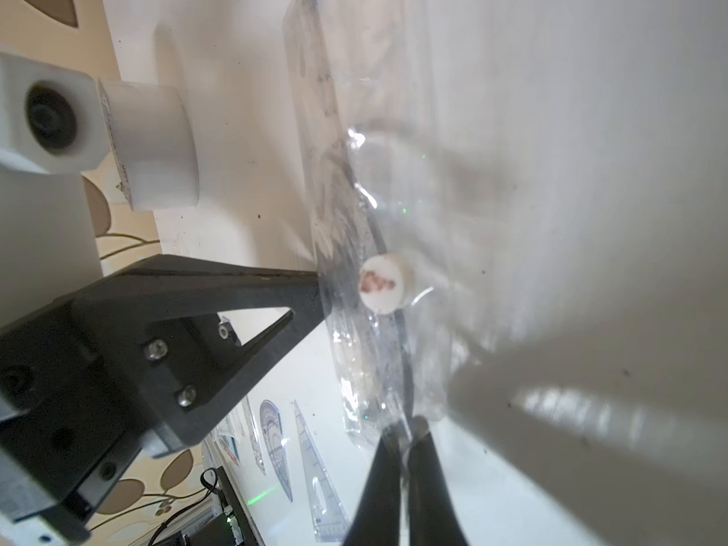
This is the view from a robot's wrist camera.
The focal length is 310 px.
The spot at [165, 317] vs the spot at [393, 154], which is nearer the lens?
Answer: The spot at [393, 154] is closest.
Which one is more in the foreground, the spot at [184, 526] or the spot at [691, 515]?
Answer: The spot at [691, 515] is closest.
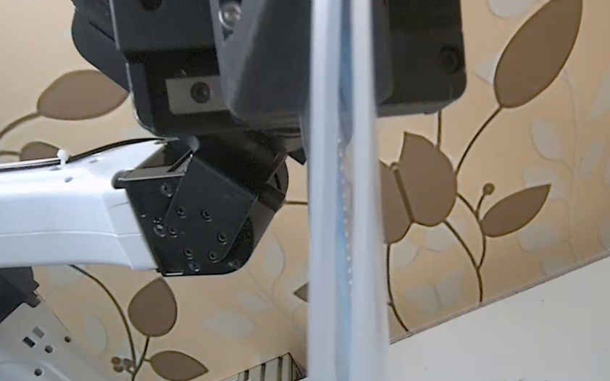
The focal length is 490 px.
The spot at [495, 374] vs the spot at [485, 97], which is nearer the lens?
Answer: The spot at [495, 374] is closest.
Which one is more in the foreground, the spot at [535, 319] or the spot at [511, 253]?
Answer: The spot at [535, 319] is closest.
